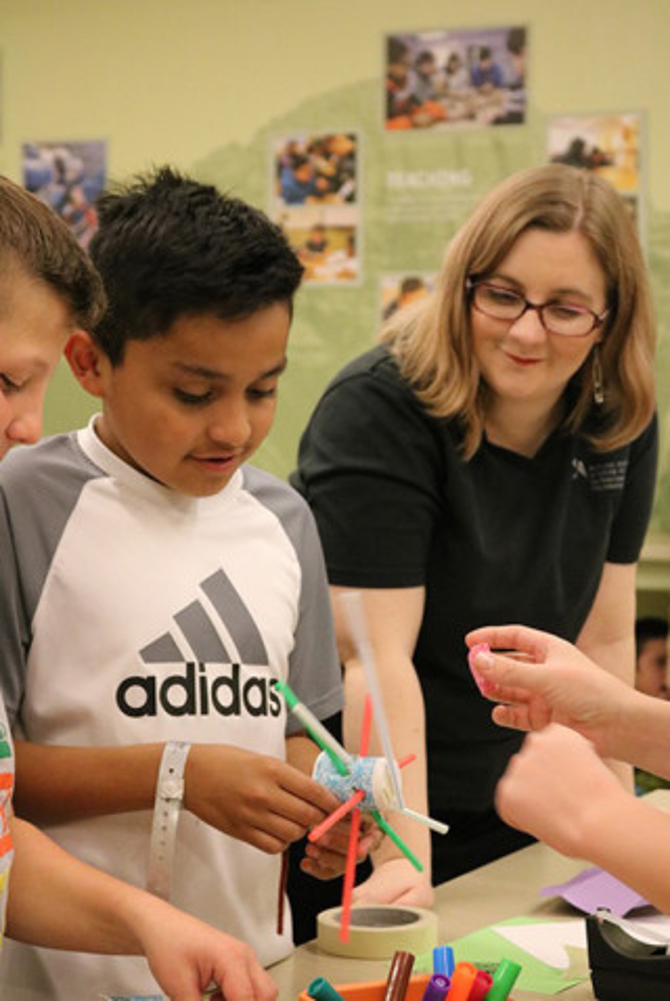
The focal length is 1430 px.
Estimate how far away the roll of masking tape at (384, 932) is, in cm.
149.3
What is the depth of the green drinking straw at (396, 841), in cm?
128.1
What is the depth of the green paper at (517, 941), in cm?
151.5
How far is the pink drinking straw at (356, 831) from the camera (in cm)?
123.7
